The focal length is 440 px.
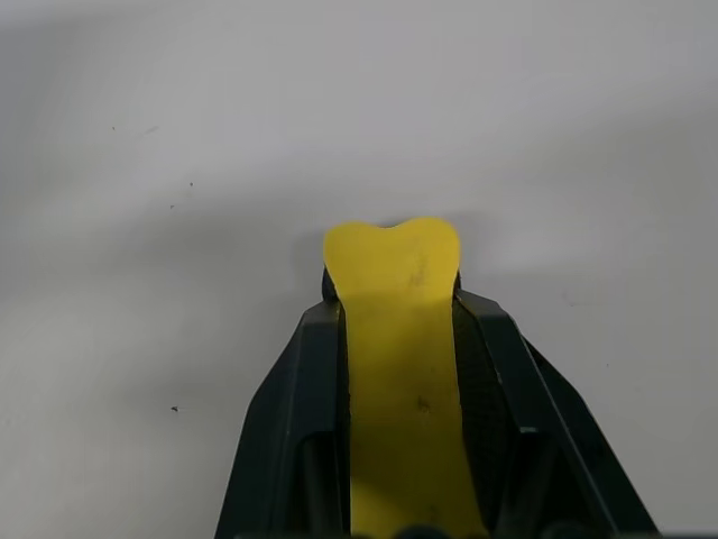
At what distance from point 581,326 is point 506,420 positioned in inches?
2.24

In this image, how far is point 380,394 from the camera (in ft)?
0.275

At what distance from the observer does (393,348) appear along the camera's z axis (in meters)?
0.088

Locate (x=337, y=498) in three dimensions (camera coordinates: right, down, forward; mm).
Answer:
(-2, 33, 64)

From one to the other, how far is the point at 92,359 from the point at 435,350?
83 mm

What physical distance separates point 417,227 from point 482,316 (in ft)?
0.096

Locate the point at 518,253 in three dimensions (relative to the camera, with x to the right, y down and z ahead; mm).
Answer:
(43, -4, 114)

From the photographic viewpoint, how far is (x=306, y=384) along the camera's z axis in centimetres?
6.6

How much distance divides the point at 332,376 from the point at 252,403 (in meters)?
0.013

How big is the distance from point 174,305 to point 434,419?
0.071 metres

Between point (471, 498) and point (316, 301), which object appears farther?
point (316, 301)

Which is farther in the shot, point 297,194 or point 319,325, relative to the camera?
point 297,194

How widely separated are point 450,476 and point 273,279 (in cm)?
6.2

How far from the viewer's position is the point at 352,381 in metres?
0.085

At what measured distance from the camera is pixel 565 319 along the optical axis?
108 millimetres

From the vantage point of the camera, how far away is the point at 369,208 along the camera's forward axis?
4.70 inches

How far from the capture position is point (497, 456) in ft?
0.213

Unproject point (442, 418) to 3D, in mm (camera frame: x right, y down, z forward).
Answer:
(17, 28, 82)

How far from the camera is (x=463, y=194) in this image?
119 millimetres

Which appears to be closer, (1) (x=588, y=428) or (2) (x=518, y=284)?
(1) (x=588, y=428)

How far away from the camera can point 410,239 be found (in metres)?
0.099
